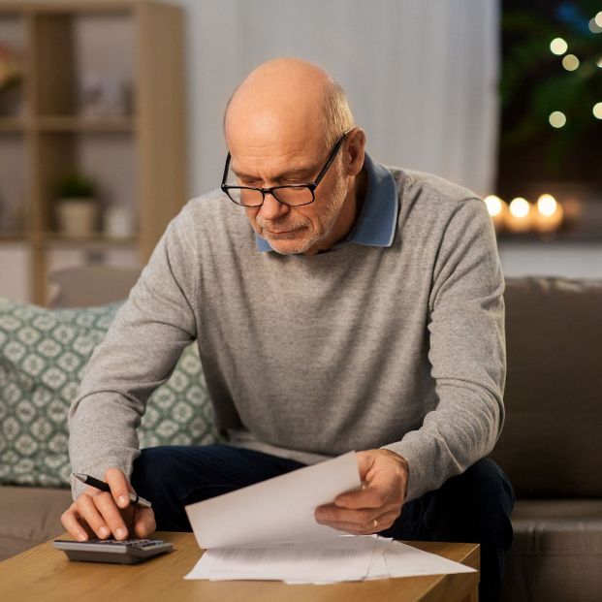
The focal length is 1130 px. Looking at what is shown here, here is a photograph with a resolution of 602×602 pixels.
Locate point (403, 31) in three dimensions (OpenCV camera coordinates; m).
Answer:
(0.39, -1.03, 4.33)

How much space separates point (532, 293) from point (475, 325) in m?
0.67

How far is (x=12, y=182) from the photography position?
15.9 feet

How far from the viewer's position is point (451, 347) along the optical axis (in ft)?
5.24

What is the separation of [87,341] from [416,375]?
820 mm

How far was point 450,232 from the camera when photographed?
68.1 inches

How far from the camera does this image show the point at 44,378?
7.45ft

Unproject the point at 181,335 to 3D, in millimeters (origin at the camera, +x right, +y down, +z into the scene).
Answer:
(-188, 55, 1777)

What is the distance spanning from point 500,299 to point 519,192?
9.02 ft

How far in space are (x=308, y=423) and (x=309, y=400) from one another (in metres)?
0.04

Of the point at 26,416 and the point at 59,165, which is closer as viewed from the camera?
the point at 26,416

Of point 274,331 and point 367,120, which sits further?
point 367,120

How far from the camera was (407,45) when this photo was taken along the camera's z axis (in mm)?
4328

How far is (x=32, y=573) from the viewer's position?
1318 mm

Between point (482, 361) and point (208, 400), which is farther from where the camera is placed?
point (208, 400)

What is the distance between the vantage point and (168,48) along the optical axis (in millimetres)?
4457

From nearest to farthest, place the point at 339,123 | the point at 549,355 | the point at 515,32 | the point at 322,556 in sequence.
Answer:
the point at 322,556, the point at 339,123, the point at 549,355, the point at 515,32

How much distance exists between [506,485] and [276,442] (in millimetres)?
398

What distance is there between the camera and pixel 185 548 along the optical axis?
1410mm

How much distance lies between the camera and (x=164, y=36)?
443 centimetres

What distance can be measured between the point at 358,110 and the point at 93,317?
7.47 ft

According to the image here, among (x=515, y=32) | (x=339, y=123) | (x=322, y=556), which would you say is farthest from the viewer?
(x=515, y=32)

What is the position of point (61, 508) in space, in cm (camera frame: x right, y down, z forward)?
(-44, 38, 205)
